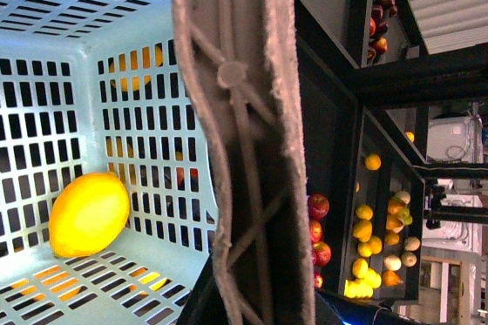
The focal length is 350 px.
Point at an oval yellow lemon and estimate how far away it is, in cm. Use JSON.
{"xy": [90, 213], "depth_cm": 31.0}
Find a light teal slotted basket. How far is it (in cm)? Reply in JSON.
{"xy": [9, 138], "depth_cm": 29.0}
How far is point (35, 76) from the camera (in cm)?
29.9
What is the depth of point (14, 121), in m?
0.293
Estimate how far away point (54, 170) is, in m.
0.322
